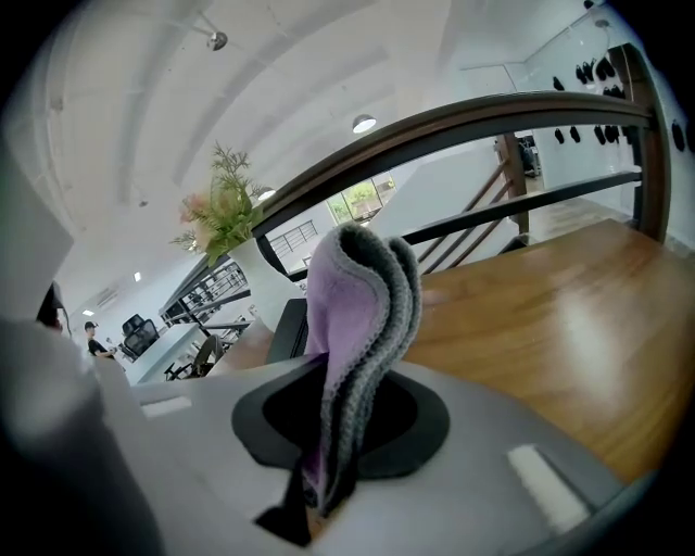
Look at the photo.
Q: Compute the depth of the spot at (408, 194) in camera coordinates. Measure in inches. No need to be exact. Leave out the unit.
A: 60
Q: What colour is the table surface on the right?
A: The table surface on the right is a warm wooden brown.
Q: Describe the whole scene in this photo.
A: A gripper holds up a folded purple and grey cloth near a wooden surface, with flowers in a white vase beside a dark railing. Behind it is a bright, white-walled indoor space with ceiling lights, office chairs and a person in a cap. Dark items hang on the wall at the upper right.
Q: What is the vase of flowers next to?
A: The vase of flowers is next to the railing.
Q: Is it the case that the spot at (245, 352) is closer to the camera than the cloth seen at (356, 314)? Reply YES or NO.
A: NO
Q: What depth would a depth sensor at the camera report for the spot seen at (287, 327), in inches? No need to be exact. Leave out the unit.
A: 7
